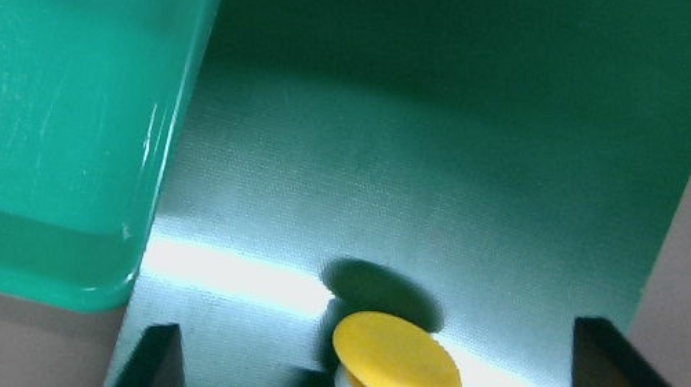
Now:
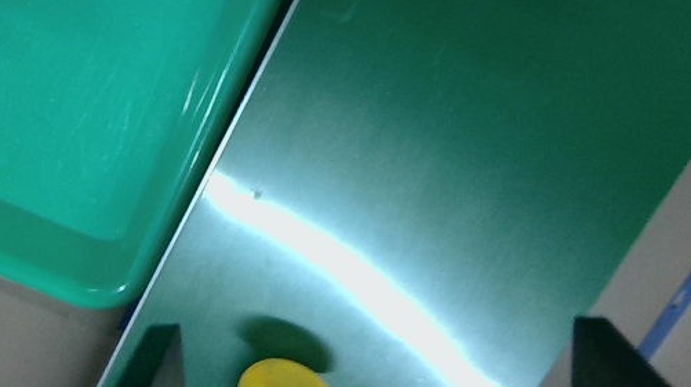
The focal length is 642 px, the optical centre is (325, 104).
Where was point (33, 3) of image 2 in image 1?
out of view
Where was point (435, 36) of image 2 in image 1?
out of view
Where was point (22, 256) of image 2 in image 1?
[7, 262]
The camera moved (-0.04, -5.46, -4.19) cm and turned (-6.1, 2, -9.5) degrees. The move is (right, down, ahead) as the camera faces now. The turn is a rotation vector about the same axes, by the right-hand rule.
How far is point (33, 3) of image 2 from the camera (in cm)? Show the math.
Same point in image 1: out of view, so can't triangulate
Estimated depth ≈ 27.1 cm
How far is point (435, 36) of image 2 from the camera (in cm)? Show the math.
Same point in image 1: out of view, so can't triangulate
Estimated depth ≈ 21.8 cm
